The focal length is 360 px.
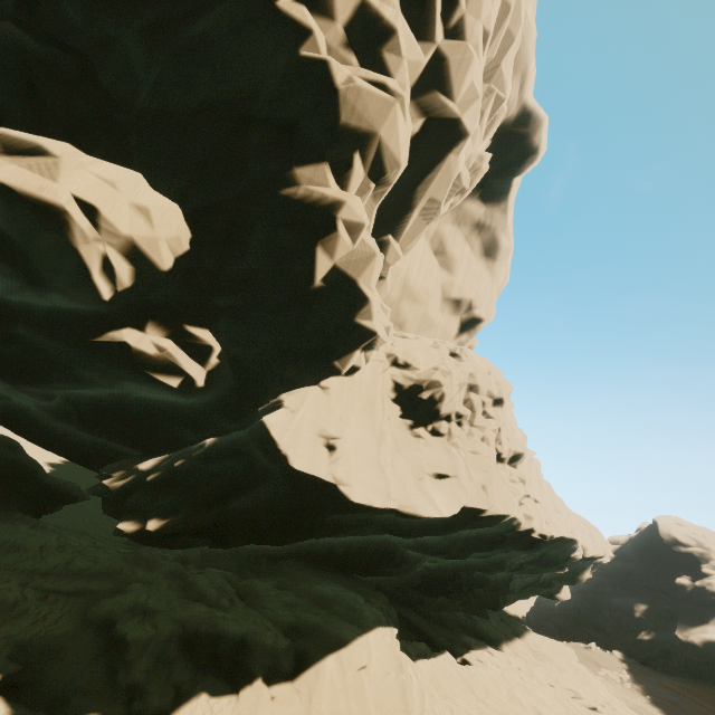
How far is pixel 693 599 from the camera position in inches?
1816

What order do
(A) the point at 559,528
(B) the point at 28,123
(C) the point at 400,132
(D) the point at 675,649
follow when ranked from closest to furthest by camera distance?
(B) the point at 28,123 → (C) the point at 400,132 → (A) the point at 559,528 → (D) the point at 675,649

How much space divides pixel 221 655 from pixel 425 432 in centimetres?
963

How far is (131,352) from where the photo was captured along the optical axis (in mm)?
10359

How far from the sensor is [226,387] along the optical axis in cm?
1433

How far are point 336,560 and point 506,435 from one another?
10508 mm

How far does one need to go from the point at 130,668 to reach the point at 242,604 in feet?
14.7

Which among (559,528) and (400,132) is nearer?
(400,132)

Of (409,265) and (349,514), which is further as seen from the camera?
(409,265)

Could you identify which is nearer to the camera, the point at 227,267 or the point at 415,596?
the point at 227,267

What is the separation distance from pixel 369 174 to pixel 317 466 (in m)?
10.6

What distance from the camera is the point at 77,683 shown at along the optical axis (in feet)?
25.9

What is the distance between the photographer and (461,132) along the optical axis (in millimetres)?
15289

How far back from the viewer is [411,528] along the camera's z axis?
1110 centimetres

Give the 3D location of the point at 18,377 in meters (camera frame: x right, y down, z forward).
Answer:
(-10.57, 0.61, 11.15)

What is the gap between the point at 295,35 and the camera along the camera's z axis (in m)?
10.7

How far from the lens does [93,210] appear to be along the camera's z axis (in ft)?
26.7

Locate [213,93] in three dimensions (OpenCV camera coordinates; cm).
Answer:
(-460, -846, 1145)

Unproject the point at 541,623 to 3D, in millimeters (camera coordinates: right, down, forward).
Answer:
(28964, 41994, 56344)

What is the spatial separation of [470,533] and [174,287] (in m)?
15.3

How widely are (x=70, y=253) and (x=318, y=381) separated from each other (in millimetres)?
8514

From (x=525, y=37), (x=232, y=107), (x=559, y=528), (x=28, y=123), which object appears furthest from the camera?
(x=525, y=37)

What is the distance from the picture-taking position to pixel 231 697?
353 inches
